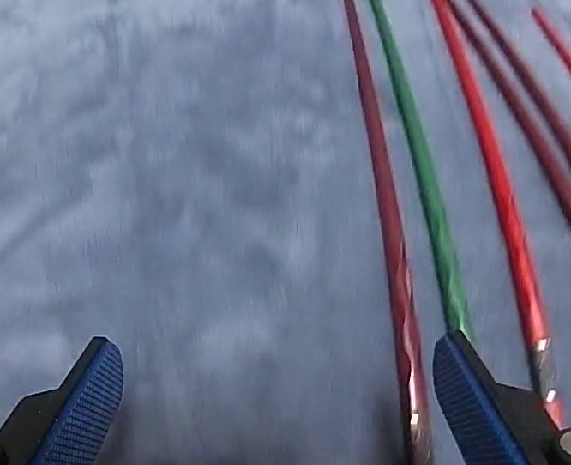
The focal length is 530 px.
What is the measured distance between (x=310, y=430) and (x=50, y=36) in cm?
21.0

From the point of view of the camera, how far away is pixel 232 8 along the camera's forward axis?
0.780ft

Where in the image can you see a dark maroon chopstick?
(390,234)

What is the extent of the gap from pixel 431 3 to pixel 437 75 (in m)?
0.053

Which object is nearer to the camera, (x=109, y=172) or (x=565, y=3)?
(x=109, y=172)

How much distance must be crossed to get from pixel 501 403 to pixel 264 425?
0.283 feet

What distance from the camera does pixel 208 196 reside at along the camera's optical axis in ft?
0.619

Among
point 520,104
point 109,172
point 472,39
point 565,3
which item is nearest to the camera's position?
point 109,172

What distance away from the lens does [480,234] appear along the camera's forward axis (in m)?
0.186

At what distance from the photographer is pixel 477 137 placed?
20.7cm

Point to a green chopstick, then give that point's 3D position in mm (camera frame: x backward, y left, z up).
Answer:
[424,174], at (-195, -53, 22)

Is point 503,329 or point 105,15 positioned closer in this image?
point 503,329

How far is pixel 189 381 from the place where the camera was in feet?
0.525

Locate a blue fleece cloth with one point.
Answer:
(120, 123)

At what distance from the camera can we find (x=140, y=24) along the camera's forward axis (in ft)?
0.754

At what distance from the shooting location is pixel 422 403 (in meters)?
0.155

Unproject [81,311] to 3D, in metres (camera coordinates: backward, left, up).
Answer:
(-0.169, 0.069, -0.027)

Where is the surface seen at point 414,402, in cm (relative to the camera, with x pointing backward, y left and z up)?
(-15.6, -4.0, -5.3)

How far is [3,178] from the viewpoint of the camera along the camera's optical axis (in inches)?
7.34

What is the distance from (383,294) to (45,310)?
4.57 inches
